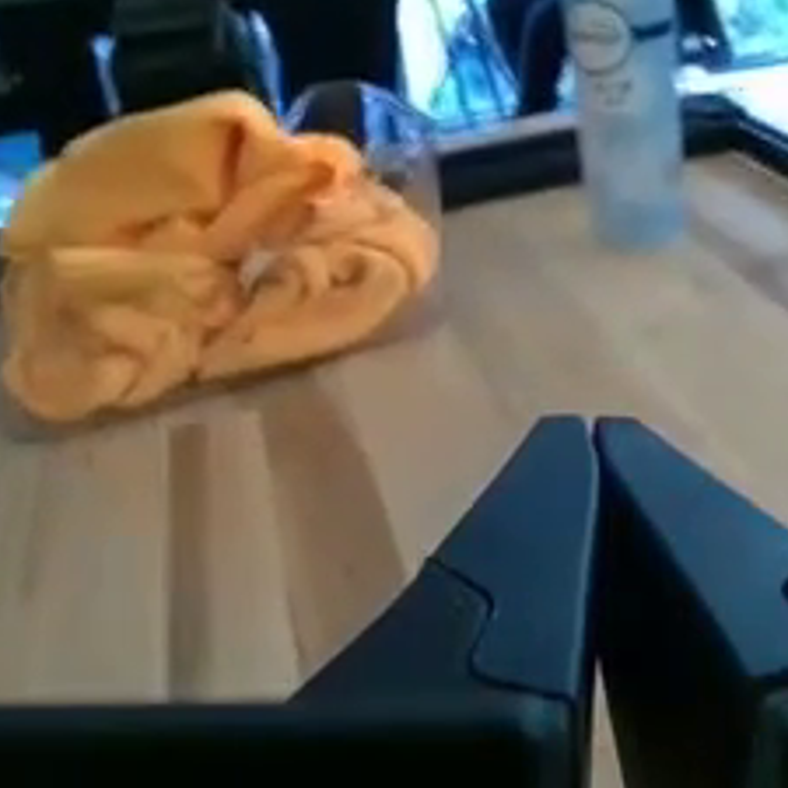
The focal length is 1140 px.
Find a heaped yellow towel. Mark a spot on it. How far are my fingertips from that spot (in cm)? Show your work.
Where the fingertips would meet: at (603, 468), depth ≈ 10.9 cm
Heaped yellow towel: at (337, 285), depth ≈ 55.2 cm
Forward = object depth - fingertip depth = 55.2 - 10.9 = 44.3 cm
Right of the fingertips ≈ -8.6 cm
Down from the fingertips ≈ -1.3 cm
Total distance = sqrt(forward^2 + right^2 + down^2) = sqrt(44.3^2 + (-8.6)^2 + (-1.3)^2) = 45.1 cm
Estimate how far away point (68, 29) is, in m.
1.13
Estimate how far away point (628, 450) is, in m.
0.10
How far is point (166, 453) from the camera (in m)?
0.53
